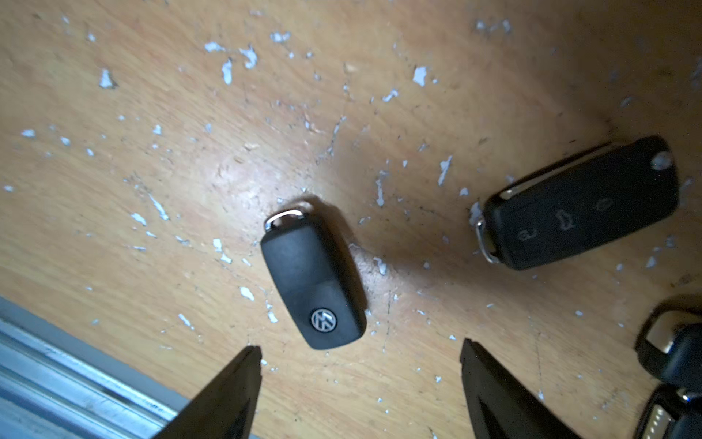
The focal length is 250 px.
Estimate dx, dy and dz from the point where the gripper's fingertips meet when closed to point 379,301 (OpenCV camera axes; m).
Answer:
(0.012, -0.009, 0.035)

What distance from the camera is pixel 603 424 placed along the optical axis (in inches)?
5.50

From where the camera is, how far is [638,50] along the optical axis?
9.1cm

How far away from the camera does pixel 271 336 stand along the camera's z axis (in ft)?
0.469

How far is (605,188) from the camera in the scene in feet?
0.295

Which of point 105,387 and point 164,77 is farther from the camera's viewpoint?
point 105,387

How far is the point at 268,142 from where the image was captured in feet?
0.367

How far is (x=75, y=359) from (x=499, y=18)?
0.292 m

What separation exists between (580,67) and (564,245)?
0.210ft

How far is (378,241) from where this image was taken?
0.121 m

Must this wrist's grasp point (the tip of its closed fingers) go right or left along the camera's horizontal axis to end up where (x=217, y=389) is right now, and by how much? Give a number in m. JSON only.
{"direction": "left", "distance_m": 0.043}

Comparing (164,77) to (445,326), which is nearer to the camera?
(164,77)

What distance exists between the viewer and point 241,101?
0.108 meters

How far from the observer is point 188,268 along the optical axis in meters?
0.135

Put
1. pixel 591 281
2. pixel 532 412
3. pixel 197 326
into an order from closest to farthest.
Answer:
1. pixel 532 412
2. pixel 591 281
3. pixel 197 326

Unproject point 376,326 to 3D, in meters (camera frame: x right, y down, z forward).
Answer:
(0.011, 0.056, 0.135)

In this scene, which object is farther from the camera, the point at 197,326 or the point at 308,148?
the point at 197,326

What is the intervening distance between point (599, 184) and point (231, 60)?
152 millimetres

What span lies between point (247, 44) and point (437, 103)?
3.23 inches

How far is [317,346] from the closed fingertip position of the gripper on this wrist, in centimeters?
3.5

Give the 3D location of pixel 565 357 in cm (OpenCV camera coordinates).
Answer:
(11.1, 6.9, 12.9)

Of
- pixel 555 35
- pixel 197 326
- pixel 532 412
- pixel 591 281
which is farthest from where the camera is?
pixel 197 326

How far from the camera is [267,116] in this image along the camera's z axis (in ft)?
0.357

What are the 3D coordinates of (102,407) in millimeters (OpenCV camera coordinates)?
(-175, 122, 169)

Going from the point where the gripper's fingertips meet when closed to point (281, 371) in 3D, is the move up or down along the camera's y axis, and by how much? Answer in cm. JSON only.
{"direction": "down", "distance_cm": 3.7}

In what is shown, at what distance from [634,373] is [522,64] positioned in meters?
0.159

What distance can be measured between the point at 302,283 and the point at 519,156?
0.108 meters
